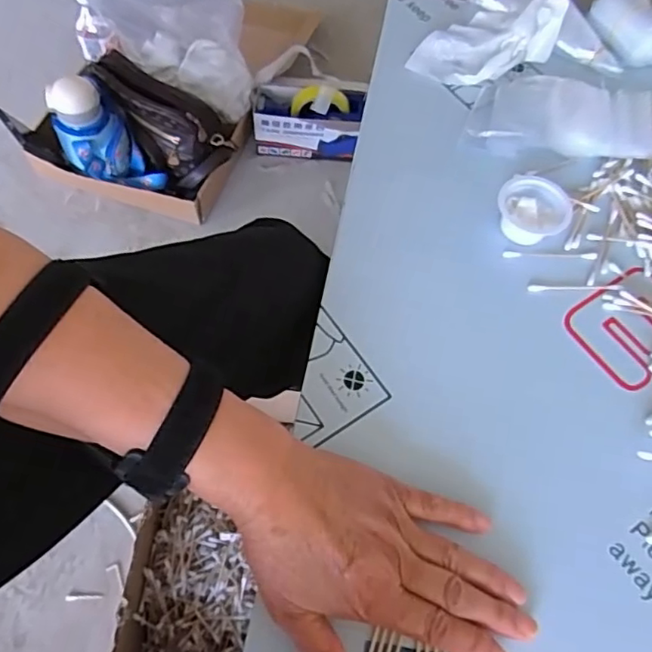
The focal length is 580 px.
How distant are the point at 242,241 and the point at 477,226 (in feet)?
0.60

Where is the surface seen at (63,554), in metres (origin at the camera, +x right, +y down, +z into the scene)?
(-0.337, 0.292, 0.762)

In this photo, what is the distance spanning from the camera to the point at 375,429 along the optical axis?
0.38 meters

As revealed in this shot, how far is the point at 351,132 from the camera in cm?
100.0

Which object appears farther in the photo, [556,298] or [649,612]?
[556,298]

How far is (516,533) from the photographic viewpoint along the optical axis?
35.7cm

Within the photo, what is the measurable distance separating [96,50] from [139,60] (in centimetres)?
9.2

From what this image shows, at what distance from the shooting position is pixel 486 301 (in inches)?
16.91

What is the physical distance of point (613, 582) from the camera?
1.144 feet

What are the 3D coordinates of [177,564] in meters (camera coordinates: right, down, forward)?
(-0.169, 0.271, 0.676)

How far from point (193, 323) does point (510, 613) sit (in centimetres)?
26.0

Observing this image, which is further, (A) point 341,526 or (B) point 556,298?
(B) point 556,298

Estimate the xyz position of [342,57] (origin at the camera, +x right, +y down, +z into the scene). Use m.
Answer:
(0.035, -0.570, 1.200)

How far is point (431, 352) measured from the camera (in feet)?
1.35

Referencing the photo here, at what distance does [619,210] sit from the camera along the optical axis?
0.46 meters

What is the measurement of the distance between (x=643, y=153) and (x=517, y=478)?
295 mm

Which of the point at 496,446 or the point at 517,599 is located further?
the point at 496,446

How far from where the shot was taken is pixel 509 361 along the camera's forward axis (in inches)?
16.13

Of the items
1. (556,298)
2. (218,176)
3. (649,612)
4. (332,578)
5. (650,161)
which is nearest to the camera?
(332,578)

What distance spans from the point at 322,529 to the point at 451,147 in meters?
0.33

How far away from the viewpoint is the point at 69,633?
722 mm

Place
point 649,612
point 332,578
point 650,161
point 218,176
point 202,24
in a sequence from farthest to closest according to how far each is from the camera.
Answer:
1. point 218,176
2. point 202,24
3. point 650,161
4. point 649,612
5. point 332,578

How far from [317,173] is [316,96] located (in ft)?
0.48
